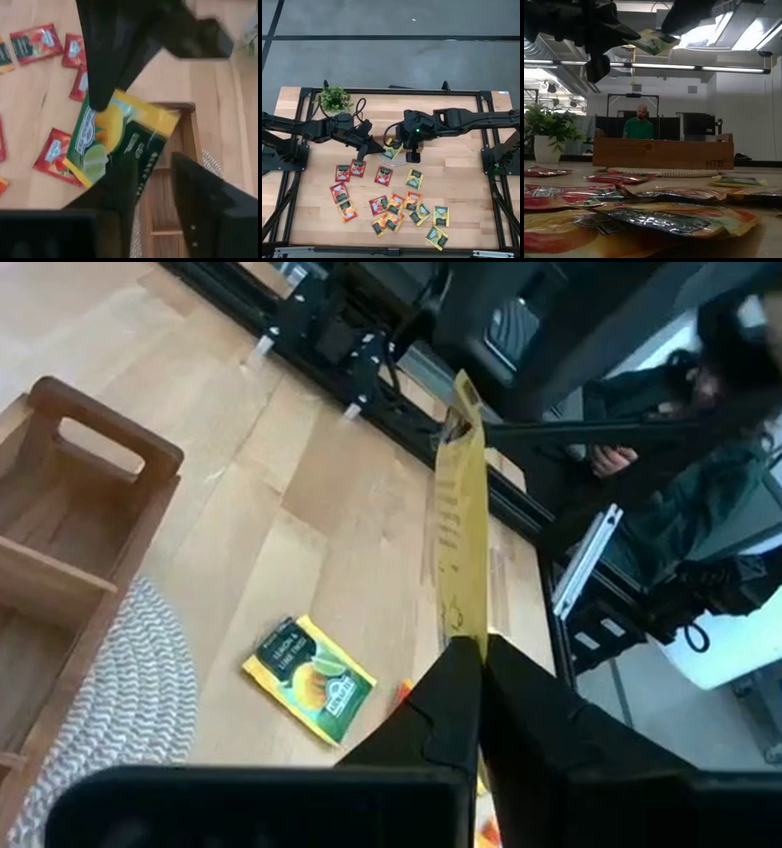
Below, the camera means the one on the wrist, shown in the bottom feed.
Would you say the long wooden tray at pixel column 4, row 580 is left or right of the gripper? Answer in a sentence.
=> The side of the gripper that the long wooden tray at pixel column 4, row 580 is on is the left.
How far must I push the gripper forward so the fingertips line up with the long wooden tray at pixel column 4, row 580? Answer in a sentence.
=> Depth-wise, along the approach, the long wooden tray at pixel column 4, row 580 lies in front of the fingers by 4.0 inches.
